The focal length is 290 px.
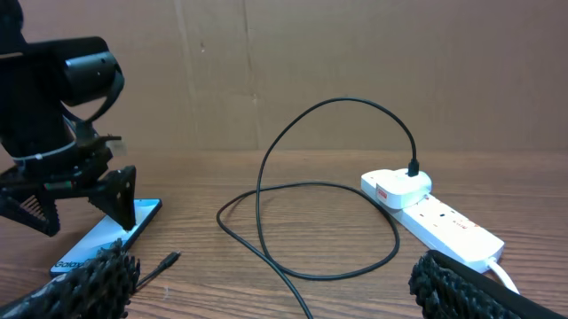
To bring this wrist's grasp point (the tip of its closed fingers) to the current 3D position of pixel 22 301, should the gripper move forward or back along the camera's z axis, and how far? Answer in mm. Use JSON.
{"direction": "back", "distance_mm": 34}

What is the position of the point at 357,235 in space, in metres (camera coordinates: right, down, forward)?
(0.100, 0.102, 0.381)

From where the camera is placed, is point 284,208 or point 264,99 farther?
point 264,99

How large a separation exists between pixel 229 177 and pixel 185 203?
0.336 ft

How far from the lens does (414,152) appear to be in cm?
37.8

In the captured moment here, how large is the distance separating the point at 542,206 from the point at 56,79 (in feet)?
2.045

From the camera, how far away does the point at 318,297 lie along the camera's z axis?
0.299 meters

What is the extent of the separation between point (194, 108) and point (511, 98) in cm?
63.9

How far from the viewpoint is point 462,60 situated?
524mm

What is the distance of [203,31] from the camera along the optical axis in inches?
22.80

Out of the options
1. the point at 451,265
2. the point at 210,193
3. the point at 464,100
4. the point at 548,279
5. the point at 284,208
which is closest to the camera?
the point at 451,265

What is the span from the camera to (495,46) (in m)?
0.507

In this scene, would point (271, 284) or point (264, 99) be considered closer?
point (271, 284)

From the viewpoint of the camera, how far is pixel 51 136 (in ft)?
0.966

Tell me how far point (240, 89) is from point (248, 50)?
8.3 centimetres

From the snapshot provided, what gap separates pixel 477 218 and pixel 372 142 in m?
0.262

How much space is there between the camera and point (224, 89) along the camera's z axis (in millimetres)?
620

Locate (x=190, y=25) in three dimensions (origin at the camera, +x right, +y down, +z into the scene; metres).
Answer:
(-0.184, -0.269, 0.578)

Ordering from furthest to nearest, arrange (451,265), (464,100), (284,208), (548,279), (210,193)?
(464,100) → (210,193) → (284,208) → (548,279) → (451,265)

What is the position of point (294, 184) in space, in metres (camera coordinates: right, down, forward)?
(0.023, 0.047, 0.511)

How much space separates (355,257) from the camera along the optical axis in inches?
13.60

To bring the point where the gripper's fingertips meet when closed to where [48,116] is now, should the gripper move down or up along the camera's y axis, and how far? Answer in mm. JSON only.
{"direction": "up", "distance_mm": 77}

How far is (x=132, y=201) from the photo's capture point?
1.171 feet

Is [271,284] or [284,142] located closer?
[271,284]

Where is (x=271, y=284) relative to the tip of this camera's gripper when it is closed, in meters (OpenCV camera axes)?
(-0.011, 0.105, 0.222)

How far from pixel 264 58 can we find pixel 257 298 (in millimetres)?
448

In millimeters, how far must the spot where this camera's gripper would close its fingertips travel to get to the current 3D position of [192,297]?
262
